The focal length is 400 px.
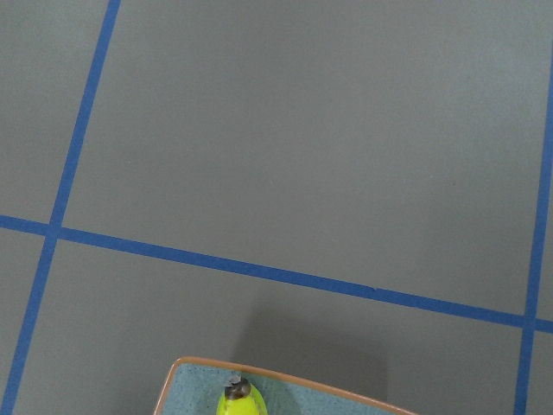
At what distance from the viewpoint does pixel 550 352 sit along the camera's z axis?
1.104ft

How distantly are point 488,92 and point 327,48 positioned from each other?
15.1cm

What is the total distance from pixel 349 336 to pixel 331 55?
0.805 ft

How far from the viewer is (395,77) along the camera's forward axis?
14.16 inches

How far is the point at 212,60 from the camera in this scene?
356mm

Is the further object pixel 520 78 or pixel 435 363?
pixel 520 78

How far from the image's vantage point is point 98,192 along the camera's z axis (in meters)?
0.340

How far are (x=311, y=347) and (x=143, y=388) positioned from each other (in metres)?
0.140

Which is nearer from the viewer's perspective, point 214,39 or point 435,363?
point 435,363

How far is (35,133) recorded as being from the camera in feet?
1.129

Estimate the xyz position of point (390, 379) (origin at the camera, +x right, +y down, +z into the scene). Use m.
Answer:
(0.094, 0.140, 0.330)

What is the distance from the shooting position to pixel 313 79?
0.357 m

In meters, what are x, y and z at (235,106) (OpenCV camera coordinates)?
(-0.036, -0.090, 0.352)

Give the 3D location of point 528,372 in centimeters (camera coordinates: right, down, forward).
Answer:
(21.1, 13.7, 33.4)

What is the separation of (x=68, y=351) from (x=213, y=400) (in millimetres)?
138

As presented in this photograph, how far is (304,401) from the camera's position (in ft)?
0.898

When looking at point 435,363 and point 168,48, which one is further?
point 168,48

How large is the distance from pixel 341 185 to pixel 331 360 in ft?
0.480

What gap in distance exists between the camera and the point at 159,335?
32.9cm

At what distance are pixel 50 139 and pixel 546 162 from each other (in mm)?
435

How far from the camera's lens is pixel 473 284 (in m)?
0.341
